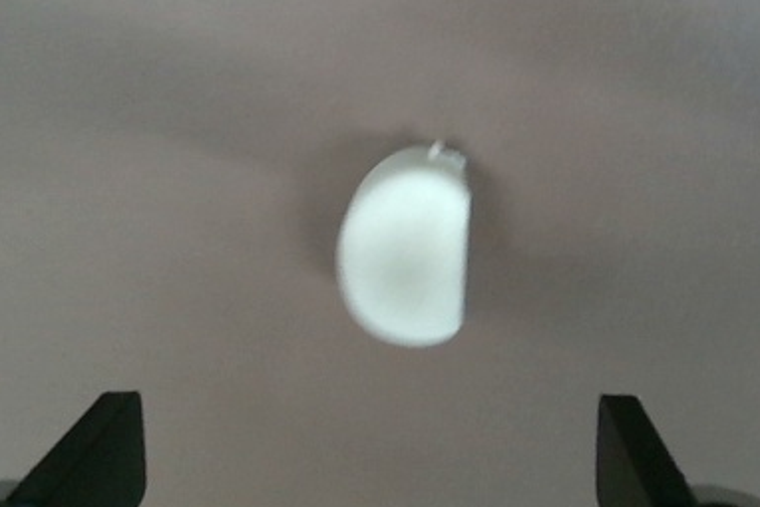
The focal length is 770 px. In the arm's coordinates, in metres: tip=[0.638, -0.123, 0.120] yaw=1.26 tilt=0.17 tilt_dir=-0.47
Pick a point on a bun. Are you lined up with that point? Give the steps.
Bun: at (408, 253)
Going straight down, the gripper lands at: (393, 271)
Error right in the picture ≈ 0.005 m
Error up in the picture ≈ 0.006 m
Picture right, in the arm's axes = (cos(yaw), sin(yaw)) = (cos(1.26), sin(1.26)) = (0.306, 0.952)
Picture up, in the arm's axes = (-sin(yaw), cos(yaw)) = (-0.952, 0.306)
Move = error right * picture right + error up * picture up = 0.005 * (0.306, 0.952) + 0.006 * (-0.952, 0.306) = (-0.004, 0.007) m
New position = tip + move = (0.638, -0.123) + (-0.004, 0.007) = (0.634, -0.116) m
Length of the move = sqrt((-0.004)^2 + 0.007^2) = 0.008 m
Lined up (within 0.02 m)? 0.008 < 0.02, so yes
